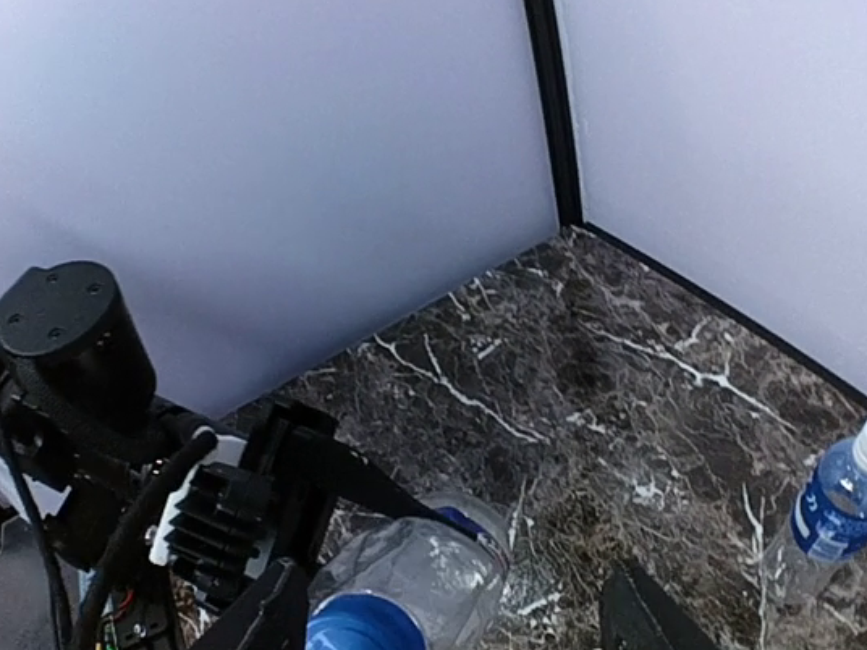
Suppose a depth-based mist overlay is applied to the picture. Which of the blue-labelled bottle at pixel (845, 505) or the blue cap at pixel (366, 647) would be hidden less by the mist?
the blue cap
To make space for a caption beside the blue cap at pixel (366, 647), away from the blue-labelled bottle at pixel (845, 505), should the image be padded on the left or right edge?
left
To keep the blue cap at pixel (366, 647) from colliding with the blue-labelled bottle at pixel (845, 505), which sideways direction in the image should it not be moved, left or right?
right
